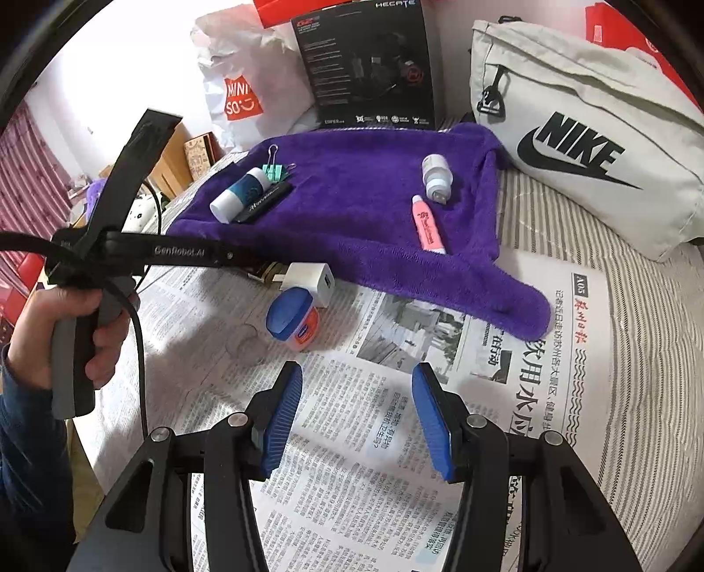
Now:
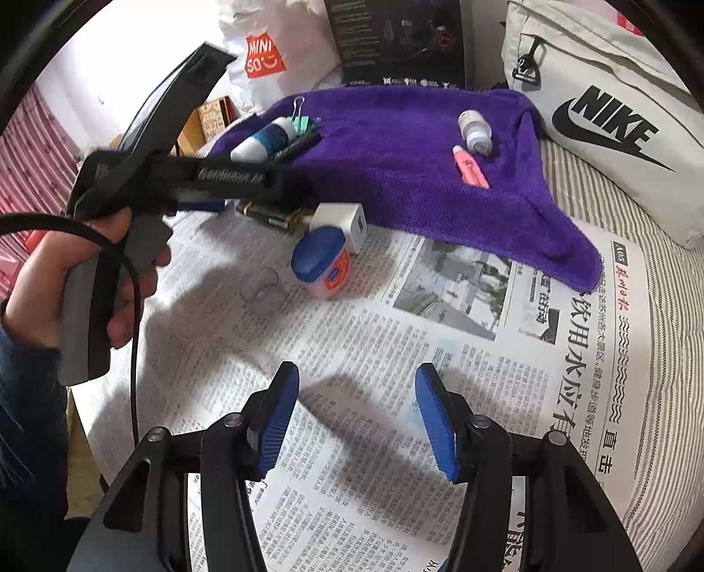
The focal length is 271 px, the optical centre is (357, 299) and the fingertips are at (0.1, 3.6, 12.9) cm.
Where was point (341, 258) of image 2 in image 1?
[309, 316]
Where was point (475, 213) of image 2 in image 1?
[422, 274]
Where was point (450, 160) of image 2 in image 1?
[409, 212]
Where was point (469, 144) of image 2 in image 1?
[428, 193]
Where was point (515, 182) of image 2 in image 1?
[470, 232]
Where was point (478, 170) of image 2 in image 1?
[432, 223]
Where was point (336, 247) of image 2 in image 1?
[305, 307]
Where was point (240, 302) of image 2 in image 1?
[226, 353]
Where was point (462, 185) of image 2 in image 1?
[406, 248]
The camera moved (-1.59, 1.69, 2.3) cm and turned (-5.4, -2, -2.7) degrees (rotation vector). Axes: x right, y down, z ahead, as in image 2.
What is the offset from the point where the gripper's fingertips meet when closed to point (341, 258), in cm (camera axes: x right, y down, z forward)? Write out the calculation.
In image 1: (309, 316)
Lens distortion: small
Corrected for the turn = (309, 316) rotated by (5.4, 2, 2.7) degrees = (319, 288)
Shift in y = 288 - 258 = 30 px
Pixels from centre = 288 - 299 = -11 px
Depth = (focal length * move down - pixels from centre * move ahead) / shift = (271 * 1.69 - (-11) * 2.3) / 30 = (457.99 - (-25.3)) / 30 = 483.29 / 30 = 16.1 cm
Right of the camera = (x - centre x) * depth / focal length = (341 - 357) * 16.1 / 271 = -1.0 cm
Down from the camera = (y - centre y) * depth / focal length = (258 - 299) * 16.1 / 271 = -2.4 cm
Offset = (right, down, depth) - fingertips = (-1.0, -2.4, 16.1) - (0.1, 3.6, 12.9) = (-1.1, -6.0, 3.2) cm
Between the fingers? no
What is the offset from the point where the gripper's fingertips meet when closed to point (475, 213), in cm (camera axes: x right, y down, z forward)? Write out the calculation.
In image 1: (422, 274)
Lens distortion: too large to triangulate
Depth ≈ 14.1 cm
Right of the camera ≈ 6.9 cm
Down from the camera ≈ -5.0 cm
Offset = (right, down, depth) - fingertips = (6.9, -5.0, 14.1) - (0.1, 3.6, 12.9) = (6.8, -8.6, 1.2) cm
Between the fingers? no
